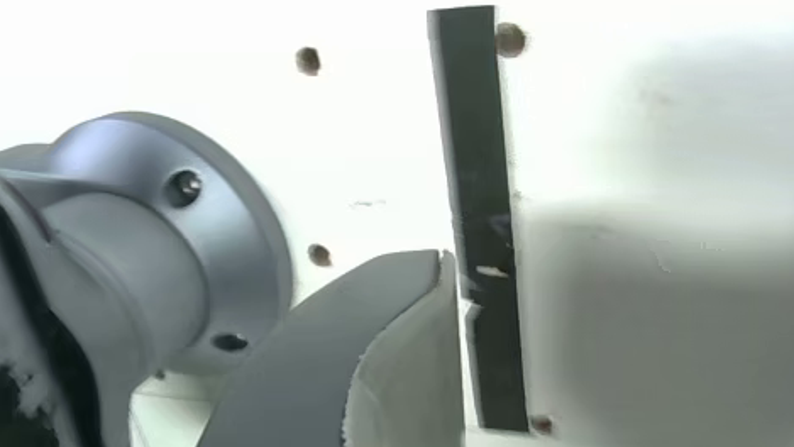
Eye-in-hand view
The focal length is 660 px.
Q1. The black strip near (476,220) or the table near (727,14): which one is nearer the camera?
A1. the table

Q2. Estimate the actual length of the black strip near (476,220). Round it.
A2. ~15 centimetres

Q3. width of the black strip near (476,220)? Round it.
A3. ~2 centimetres

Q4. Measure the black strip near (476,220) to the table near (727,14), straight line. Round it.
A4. ~9 centimetres

